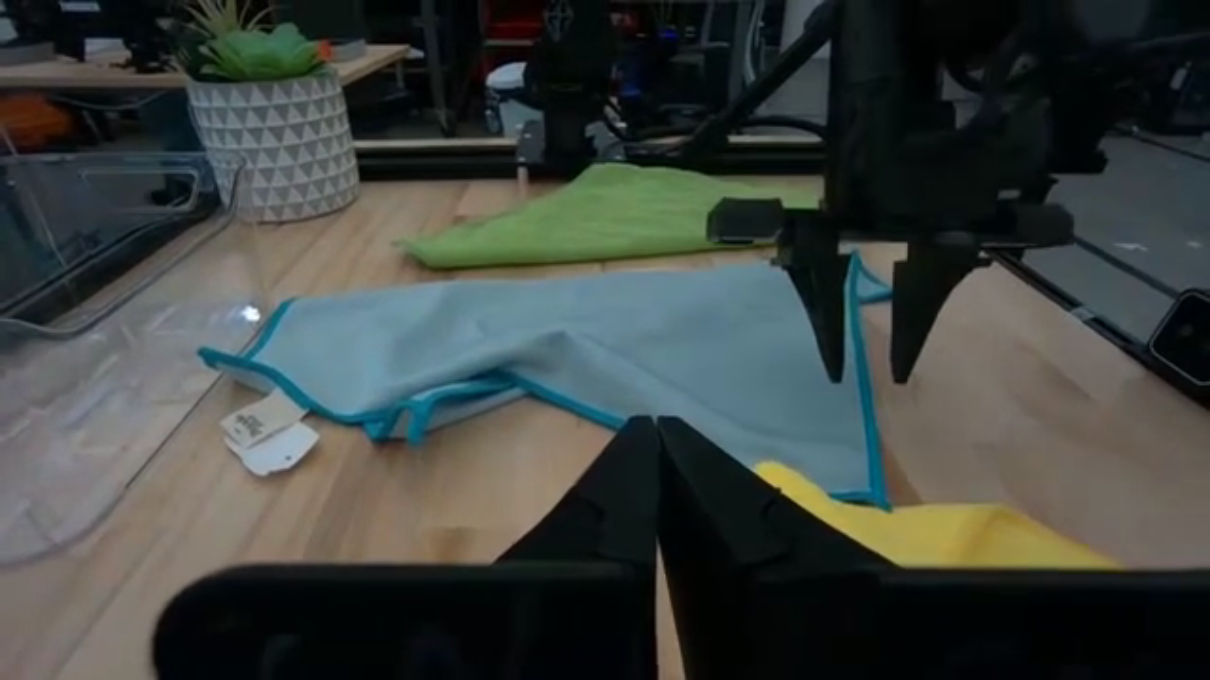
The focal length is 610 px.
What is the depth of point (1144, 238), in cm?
260.0
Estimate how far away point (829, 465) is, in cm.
30.8
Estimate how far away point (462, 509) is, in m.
0.284
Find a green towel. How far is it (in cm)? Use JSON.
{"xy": [628, 214], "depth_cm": 58.5}
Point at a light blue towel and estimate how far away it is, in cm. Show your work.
Pixel: (628, 342)
Opposite edges: (283, 307), (868, 381)
Size in pixels = √((868 - 283)² + (381 - 307)²) = 590 px
Real size ≈ 39.7 cm
Distance from the camera = focal length · real size / size in pixels = 610 · 39.7 / 590 = 41.0 cm
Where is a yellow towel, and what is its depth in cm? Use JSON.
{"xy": [972, 537], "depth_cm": 26.3}
